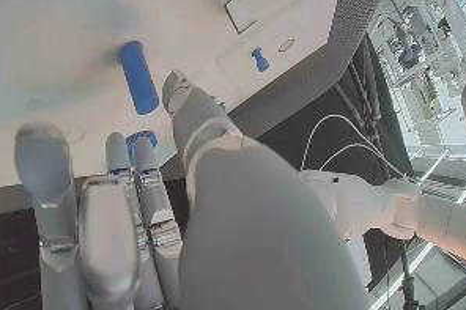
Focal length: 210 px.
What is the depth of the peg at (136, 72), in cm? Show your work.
True size ~ 4.5 cm
Opposite edges: (127, 43), (149, 111)
Size in pixels = sqrt((149 - 127)**2 + (111 - 43)**2) = 71 px
Distance from the camera = focal length * true size / size in pixels = 210 * 4.5 / 71 = 13.3 cm
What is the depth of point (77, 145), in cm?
20.9
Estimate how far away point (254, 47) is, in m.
0.216
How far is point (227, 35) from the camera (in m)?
0.178
